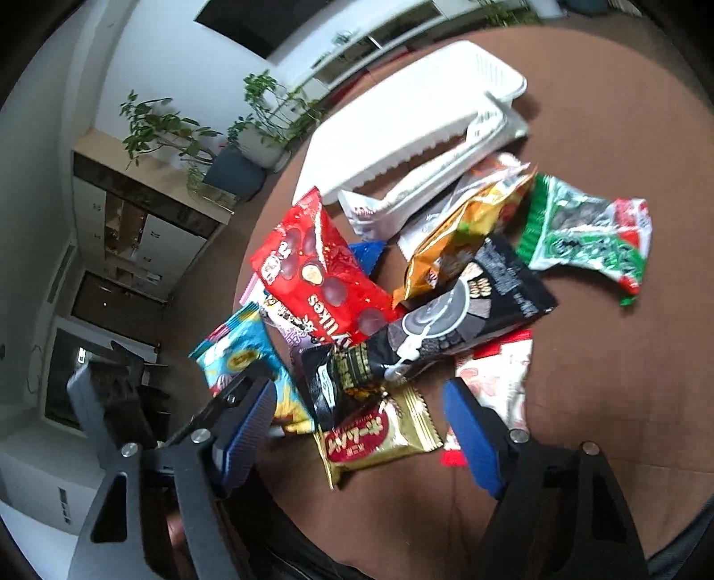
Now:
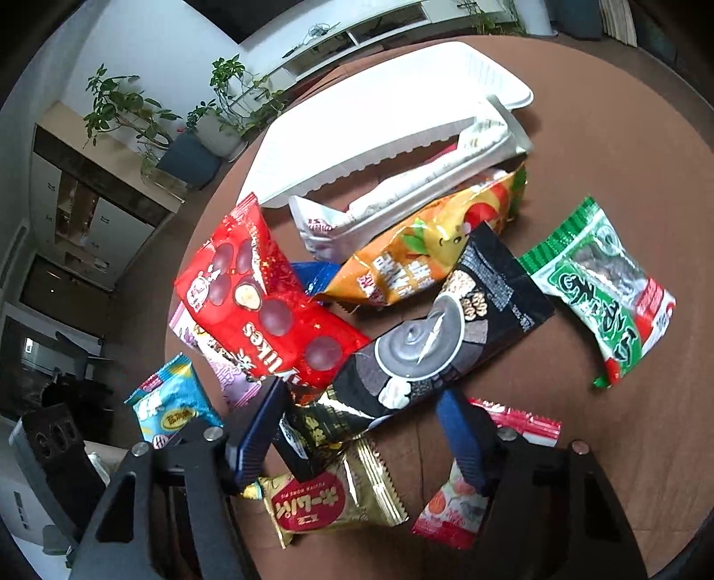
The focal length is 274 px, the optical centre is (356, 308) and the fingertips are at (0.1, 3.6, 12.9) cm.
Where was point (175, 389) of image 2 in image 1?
[243, 332]
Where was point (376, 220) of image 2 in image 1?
[407, 203]
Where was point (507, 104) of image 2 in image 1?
[504, 96]
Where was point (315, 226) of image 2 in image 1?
[360, 212]
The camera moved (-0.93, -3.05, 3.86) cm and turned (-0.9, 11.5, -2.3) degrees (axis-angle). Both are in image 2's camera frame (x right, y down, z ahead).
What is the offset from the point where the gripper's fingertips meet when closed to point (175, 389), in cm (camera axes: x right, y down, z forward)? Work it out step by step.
In image 1: (243, 332)
Lens distortion: too large to triangulate
Estimated depth ≈ 14.5 cm
Right of the camera ≈ -11.9 cm
Down from the camera ≈ 5.3 cm
From the fingertips = (right, down, depth) - fingertips = (-11.9, 5.3, 14.5) - (0.1, 3.6, 12.9) = (-12.0, 1.7, 1.6) cm
If I closed now, would that point be between the fingertips? no
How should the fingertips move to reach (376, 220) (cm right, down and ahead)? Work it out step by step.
In image 1: (407, 203)
Lens distortion: too large to triangulate
Estimated depth ≈ 15.8 cm
Right of the camera ≈ 1.2 cm
Down from the camera ≈ -5.3 cm
From the fingertips = (right, down, depth) - fingertips = (1.2, -5.3, 15.8) - (0.1, 3.6, 12.9) = (1.1, -8.9, 2.9) cm
If I closed now, would that point be between the fingertips? no
